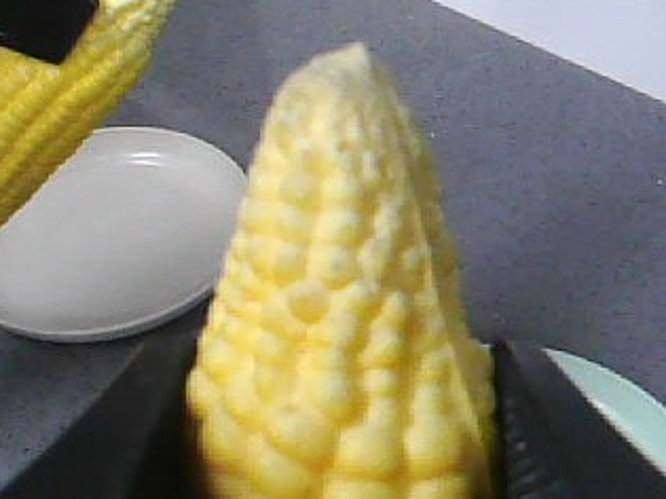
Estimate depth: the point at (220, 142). About 810 millimetres from the camera.
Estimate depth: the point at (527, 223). About 745 millimetres from the camera.
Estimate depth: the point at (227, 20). About 956 millimetres from the camera.
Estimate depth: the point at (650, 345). About 666 millimetres from the camera.
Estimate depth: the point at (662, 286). About 702 millimetres from the camera.
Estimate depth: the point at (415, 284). About 107 millimetres from the camera.
